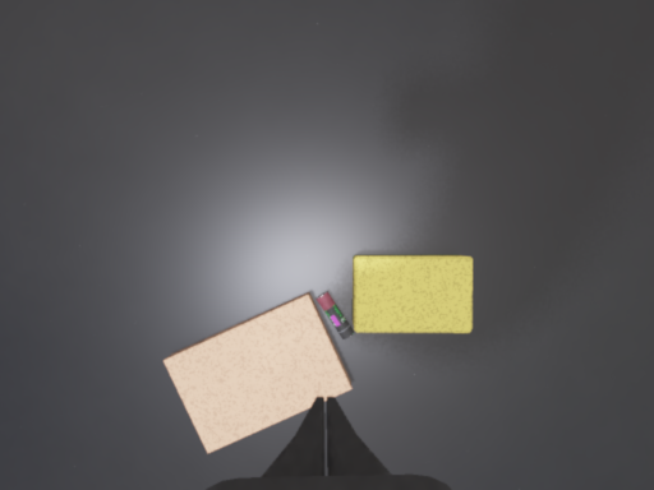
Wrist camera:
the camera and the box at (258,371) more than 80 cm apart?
no
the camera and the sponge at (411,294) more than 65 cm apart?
no
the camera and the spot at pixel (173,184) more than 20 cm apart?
yes
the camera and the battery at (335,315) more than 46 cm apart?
no
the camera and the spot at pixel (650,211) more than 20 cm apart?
yes
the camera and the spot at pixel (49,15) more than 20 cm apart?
yes
